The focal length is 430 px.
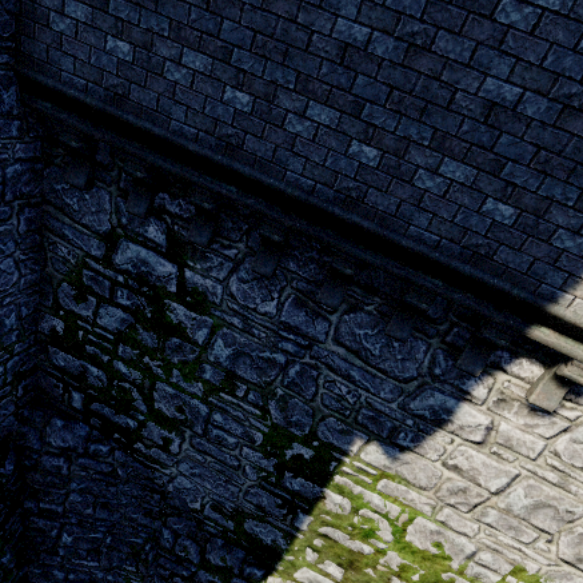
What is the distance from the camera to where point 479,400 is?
5759 millimetres

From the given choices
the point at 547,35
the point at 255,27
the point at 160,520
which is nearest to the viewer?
the point at 547,35

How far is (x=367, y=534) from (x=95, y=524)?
5.97 metres

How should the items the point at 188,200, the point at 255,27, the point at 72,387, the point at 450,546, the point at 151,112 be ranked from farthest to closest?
the point at 72,387, the point at 450,546, the point at 188,200, the point at 151,112, the point at 255,27

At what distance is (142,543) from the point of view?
29.6 ft

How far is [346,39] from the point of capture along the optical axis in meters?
4.31

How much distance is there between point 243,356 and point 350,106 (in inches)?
154

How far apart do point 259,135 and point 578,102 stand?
3.06 m

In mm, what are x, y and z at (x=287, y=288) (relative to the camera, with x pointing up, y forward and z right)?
(14, 6037, -56)

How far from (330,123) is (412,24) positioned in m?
1.11

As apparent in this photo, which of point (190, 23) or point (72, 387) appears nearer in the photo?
point (190, 23)

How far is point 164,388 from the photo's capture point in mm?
7496

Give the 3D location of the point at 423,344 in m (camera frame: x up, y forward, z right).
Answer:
(-0.74, 5.72, 1.78)

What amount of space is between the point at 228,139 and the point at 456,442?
203 inches

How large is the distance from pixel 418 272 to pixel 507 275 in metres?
0.93

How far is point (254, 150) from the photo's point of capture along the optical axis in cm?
497

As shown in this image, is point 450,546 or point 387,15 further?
point 450,546

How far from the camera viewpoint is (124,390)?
25.7ft

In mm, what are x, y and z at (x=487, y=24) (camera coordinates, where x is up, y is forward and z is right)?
(2323, 3937, 1724)

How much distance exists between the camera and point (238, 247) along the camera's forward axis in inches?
238

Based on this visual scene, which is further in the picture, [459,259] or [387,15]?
[459,259]

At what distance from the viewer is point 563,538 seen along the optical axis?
613 cm

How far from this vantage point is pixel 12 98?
564 cm
